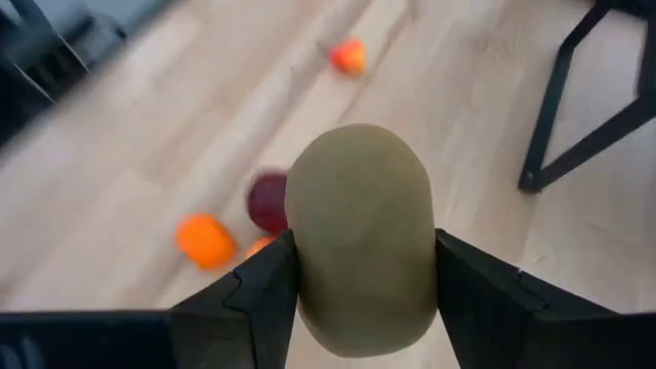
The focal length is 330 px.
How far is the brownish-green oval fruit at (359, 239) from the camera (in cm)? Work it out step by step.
Actual size ≈ 3.8 cm
Opposite edges: (299, 249), (432, 229)
Size in the image = sqrt((432 - 299)^2 + (249 - 229)^2) = 134 px
Distance = focal length * actual size / size in the image = 330 * 3.8 / 134 = 9.4 cm
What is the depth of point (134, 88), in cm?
31.3
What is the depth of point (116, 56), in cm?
32.7
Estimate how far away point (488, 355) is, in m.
0.070
